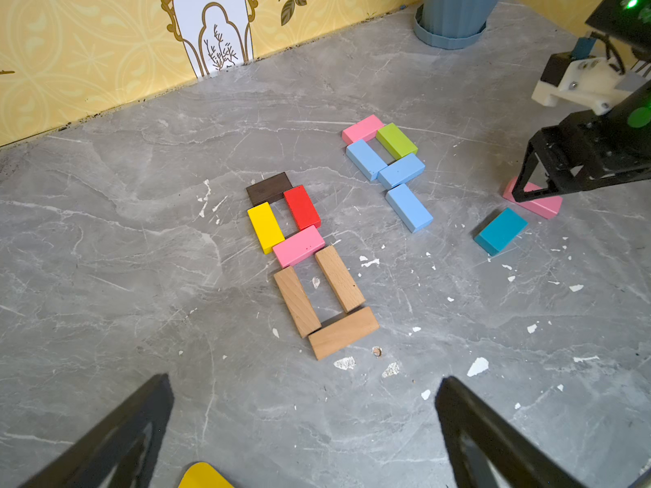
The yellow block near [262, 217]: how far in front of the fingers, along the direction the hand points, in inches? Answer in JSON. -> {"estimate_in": 10.4}
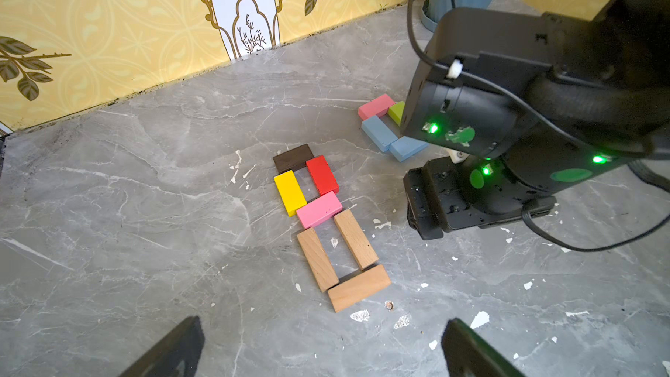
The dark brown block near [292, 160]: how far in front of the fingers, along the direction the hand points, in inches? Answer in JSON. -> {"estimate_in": 11.8}
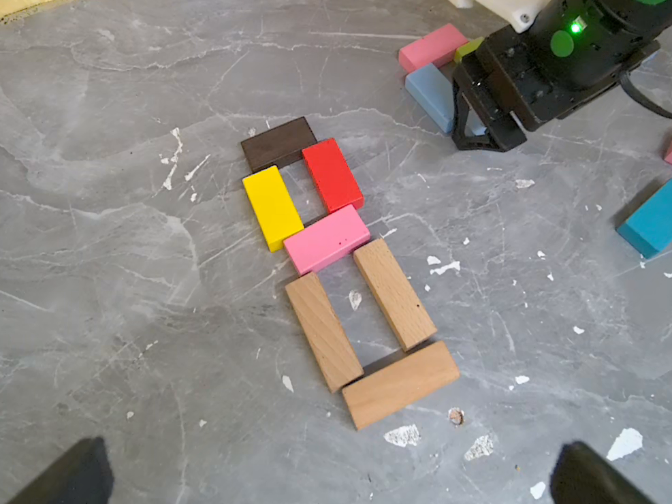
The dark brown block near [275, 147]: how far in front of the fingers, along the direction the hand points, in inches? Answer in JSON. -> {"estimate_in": 11.8}
